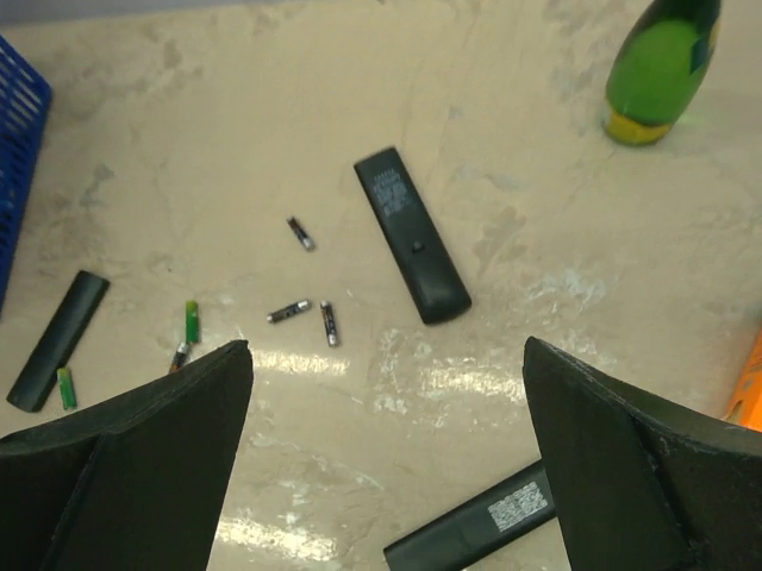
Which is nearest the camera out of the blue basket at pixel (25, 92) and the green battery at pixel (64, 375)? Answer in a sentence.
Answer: Looking at the blue basket at pixel (25, 92) and the green battery at pixel (64, 375), the camera sits closer to the green battery.
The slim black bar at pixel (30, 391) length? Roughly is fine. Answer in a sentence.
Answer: At full length, the slim black bar at pixel (30, 391) measures close to 0.15 m.
